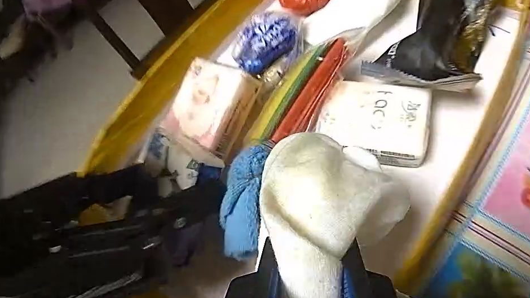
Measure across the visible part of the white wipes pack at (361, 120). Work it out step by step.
True size: about 6.5 cm
Endpoints: (319, 114), (429, 131)
Apparent size = sqrt((429 - 319)^2 + (131 - 114)^2) = 111 px
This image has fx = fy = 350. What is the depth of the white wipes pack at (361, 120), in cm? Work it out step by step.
Depth = focal length * true size / apparent size = 350 * 6.5 / 111 = 20.5 cm
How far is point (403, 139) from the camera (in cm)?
18.7
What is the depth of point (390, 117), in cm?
19.4
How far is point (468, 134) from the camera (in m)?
0.197
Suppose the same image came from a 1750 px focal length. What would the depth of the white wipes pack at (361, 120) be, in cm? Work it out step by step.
Depth = focal length * true size / apparent size = 1750 * 6.5 / 111 = 102.5 cm
